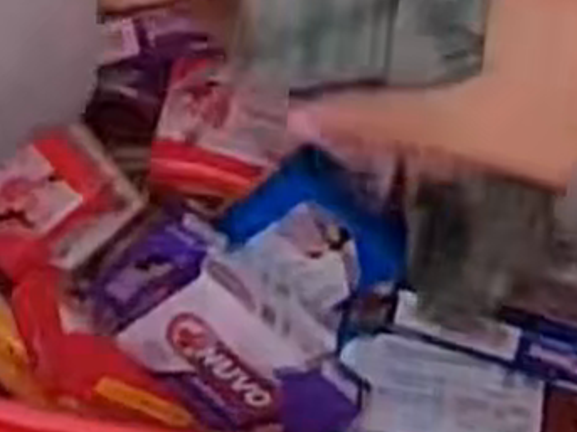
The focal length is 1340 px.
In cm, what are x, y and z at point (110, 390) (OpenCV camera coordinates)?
(-6.4, 6.2, 47.5)

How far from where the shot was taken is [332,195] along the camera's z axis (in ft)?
1.631

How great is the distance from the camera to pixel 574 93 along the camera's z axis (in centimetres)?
37.4

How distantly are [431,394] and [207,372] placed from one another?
96 mm

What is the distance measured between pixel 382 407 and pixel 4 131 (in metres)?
0.242

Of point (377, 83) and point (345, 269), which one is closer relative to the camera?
point (377, 83)

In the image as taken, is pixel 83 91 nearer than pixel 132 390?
Yes

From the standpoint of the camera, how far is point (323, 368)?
1.586 feet

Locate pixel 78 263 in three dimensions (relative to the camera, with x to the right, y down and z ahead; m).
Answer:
(-0.080, 0.018, 0.505)

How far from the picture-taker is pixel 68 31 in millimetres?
327

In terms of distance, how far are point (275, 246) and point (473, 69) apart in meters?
0.141

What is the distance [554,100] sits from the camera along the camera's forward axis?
0.375 m

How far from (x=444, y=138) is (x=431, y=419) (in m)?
0.174

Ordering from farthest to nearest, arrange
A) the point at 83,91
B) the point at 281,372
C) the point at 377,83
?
the point at 281,372, the point at 377,83, the point at 83,91

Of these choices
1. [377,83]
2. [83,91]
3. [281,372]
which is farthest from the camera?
[281,372]

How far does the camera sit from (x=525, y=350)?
50.9cm

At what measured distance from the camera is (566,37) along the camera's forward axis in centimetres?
37.4

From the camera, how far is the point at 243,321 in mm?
462

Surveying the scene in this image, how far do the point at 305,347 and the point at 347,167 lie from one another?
68mm

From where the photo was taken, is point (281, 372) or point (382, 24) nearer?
point (382, 24)

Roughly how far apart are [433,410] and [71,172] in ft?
0.549

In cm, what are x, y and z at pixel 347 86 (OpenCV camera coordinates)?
(1.6, -3.6, 37.1)

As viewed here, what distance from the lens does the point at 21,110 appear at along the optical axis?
1.073 feet
